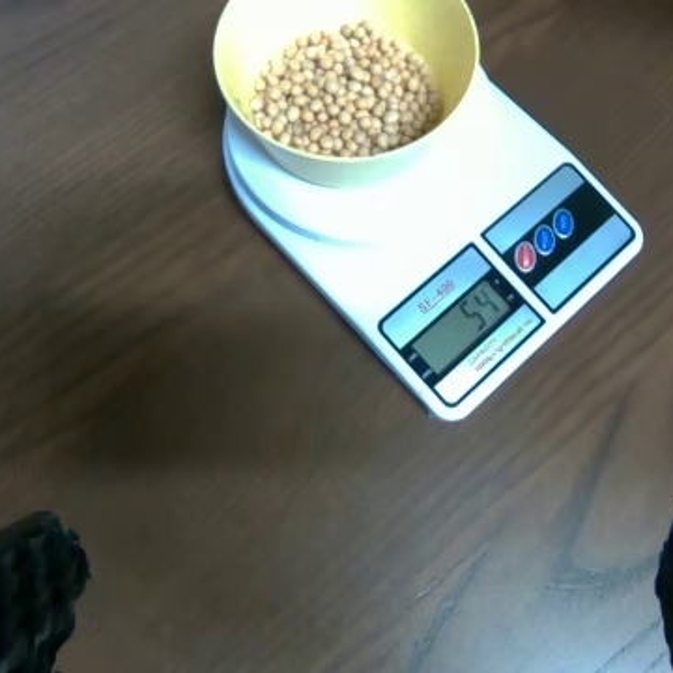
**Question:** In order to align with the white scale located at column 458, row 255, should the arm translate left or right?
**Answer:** right

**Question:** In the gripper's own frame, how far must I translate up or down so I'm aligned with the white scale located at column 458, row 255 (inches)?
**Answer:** down by 1.0 in

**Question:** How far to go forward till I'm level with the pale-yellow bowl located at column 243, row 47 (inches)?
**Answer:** about 9.9 in

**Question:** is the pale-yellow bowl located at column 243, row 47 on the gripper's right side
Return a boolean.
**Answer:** false

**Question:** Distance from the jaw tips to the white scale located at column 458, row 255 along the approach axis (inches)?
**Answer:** about 8.8 in

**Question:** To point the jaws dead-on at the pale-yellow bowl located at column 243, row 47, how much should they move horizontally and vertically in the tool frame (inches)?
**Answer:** left by 2.5 in and up by 2.7 in

